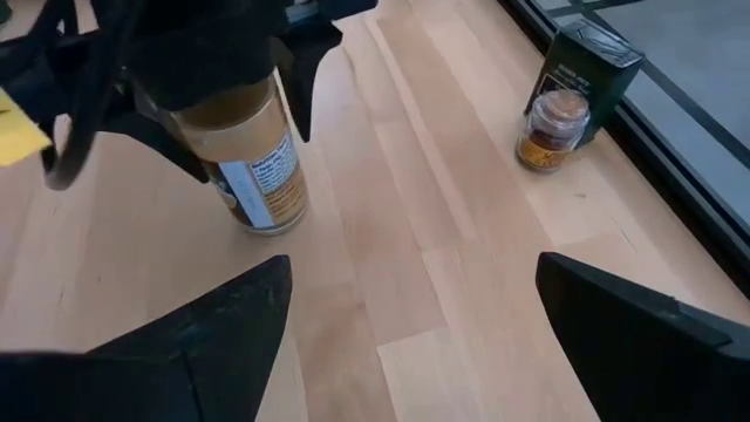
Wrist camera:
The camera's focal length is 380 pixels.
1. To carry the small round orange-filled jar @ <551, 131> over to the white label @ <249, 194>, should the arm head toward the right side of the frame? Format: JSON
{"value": "no"}
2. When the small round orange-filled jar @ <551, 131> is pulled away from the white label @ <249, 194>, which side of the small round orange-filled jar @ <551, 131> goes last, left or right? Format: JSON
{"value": "left"}
